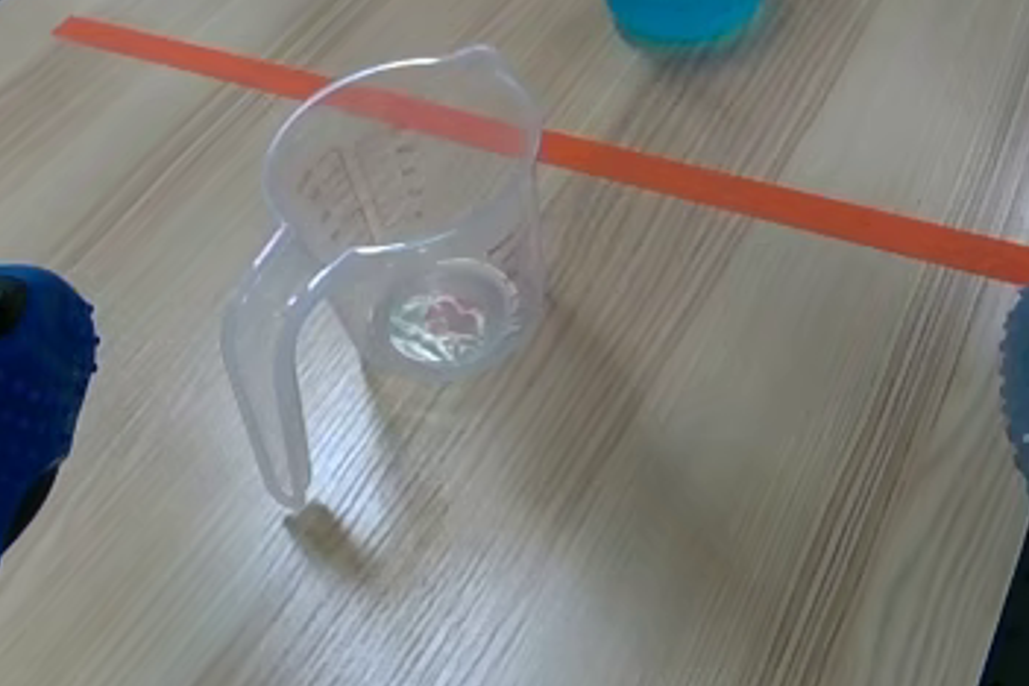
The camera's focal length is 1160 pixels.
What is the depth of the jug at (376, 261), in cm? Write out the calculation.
Actual size ≈ 10.6 cm
Edge pixels: (281, 131), (460, 377)
Apparent size = √((460 - 281)² + (377 - 131)²) = 304 px
Distance from the camera = focal length × actual size / apparent size = 1160 × 10.6 / 304 = 40.4 cm
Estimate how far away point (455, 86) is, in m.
0.408
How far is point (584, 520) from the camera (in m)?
0.366
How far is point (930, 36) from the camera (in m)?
0.503
